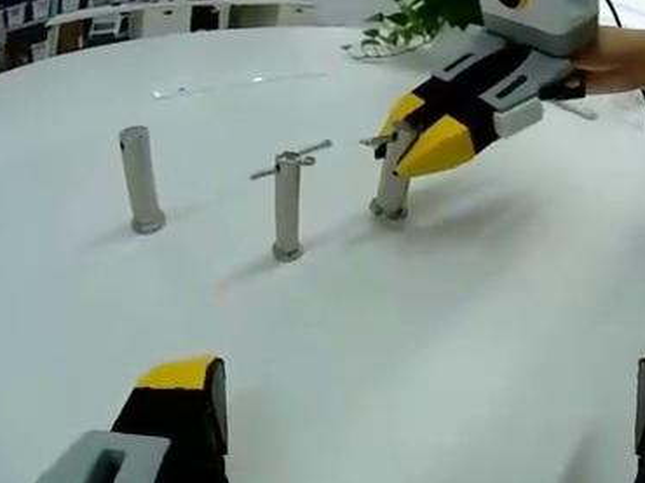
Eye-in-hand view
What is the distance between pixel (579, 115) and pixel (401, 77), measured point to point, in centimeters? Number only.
43.2
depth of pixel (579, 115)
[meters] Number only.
0.654
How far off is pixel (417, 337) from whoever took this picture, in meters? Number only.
0.181
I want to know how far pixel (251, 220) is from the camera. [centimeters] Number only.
25.1
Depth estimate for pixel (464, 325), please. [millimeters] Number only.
188
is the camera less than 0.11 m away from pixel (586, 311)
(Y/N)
N
